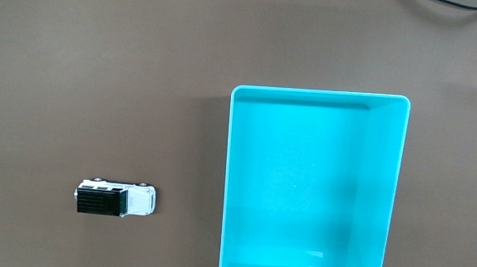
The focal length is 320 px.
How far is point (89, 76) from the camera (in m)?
0.53
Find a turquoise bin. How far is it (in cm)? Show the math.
Location: (313, 163)
Edges: (224, 191), (392, 203)
Span in the image = √((392 - 224)² + (203 - 191)²) = 168 px
Real span ≈ 26.0 cm
Depth = focal length × real span / span in the image = 320 × 26.0 / 168 = 49.5 cm
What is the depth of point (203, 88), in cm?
52.8
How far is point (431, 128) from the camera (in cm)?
52.9
